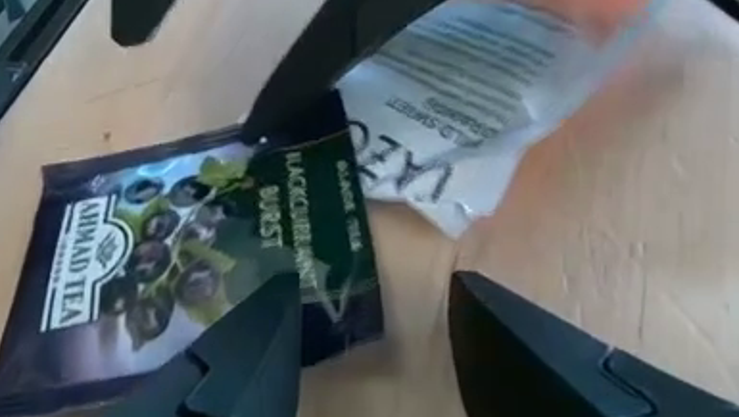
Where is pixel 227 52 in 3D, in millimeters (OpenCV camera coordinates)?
(-38, -42, 163)

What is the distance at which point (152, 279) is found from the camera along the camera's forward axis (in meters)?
0.12

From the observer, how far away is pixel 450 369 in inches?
4.25

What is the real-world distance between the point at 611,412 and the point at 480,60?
0.302 feet

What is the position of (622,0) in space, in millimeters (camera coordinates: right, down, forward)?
(56, -46, 141)

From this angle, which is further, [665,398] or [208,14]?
[208,14]

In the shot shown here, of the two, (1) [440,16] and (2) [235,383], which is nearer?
(2) [235,383]

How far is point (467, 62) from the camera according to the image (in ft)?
0.46

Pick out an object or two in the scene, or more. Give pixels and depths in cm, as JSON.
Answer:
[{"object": "white-and-orange packet", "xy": [498, 70], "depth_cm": 13.7}]

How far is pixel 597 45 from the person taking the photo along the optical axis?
13.6 centimetres

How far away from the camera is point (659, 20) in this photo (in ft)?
0.46

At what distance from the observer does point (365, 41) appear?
120 mm

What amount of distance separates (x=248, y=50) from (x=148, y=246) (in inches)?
2.40

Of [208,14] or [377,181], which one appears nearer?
[377,181]

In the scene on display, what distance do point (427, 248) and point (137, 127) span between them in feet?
0.27

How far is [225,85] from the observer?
15.6cm

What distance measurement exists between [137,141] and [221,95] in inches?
0.95

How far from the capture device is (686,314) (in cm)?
10.6
